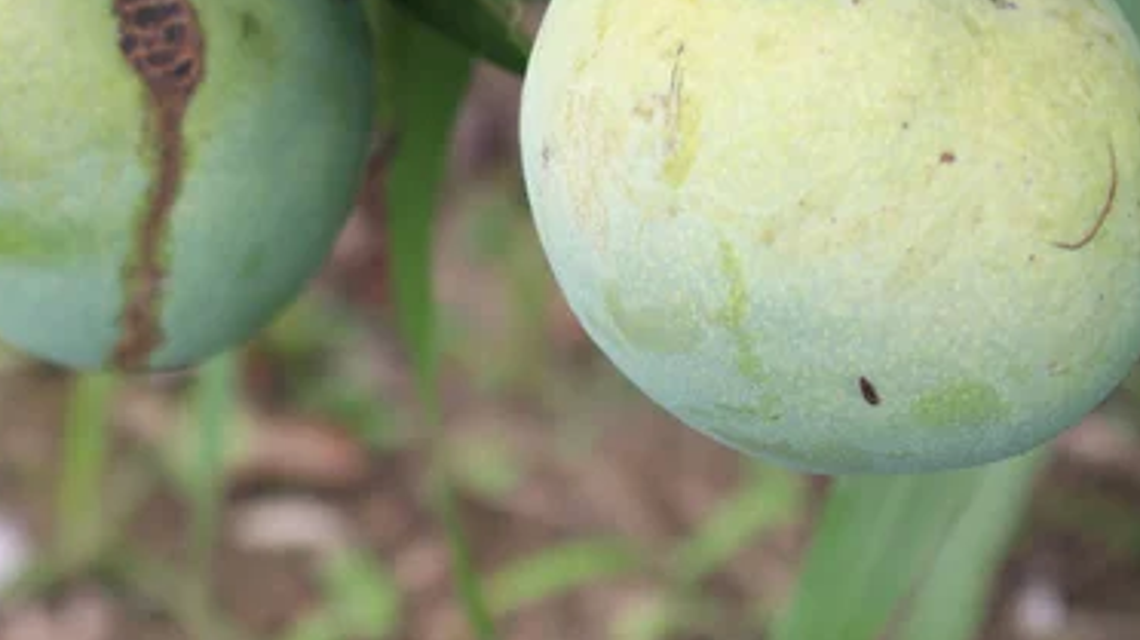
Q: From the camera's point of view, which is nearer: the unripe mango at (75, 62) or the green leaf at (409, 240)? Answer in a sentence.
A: The unripe mango is closer.
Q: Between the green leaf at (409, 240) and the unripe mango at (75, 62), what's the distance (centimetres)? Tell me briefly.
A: About 8.8 centimeters.
